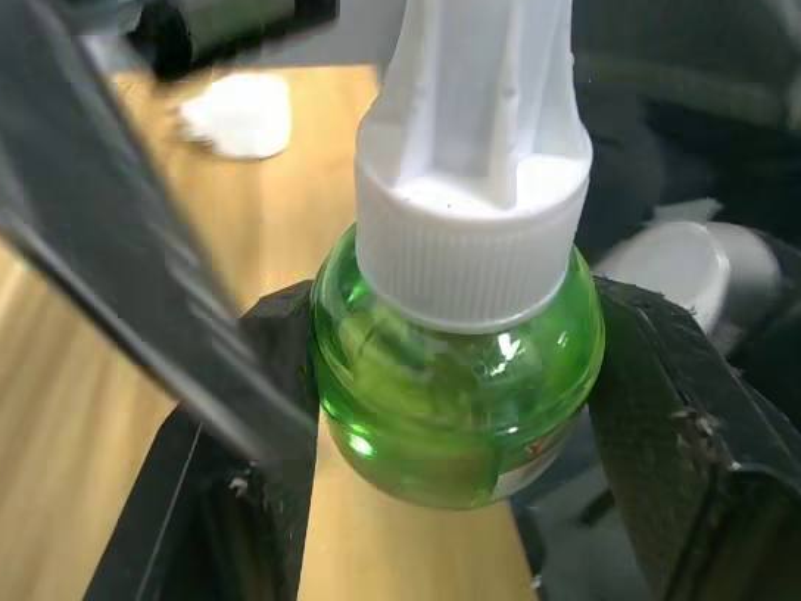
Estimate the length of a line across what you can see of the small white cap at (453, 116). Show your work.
Real size ≈ 2.1 cm
Edges: (367, 116), (577, 116)
Size in the image = 577 - 367 = 210 px
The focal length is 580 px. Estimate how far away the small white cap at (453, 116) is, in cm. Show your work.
Distance from the camera = focal length * real size / size in the image = 580 * 2.1 / 210 = 5.8 cm
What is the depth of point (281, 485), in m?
0.061
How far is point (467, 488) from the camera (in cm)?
7.5
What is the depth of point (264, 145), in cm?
44.6
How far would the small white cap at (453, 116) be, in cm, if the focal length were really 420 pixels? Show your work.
Distance from the camera = focal length * real size / size in the image = 420 * 2.1 / 210 = 4.2 cm
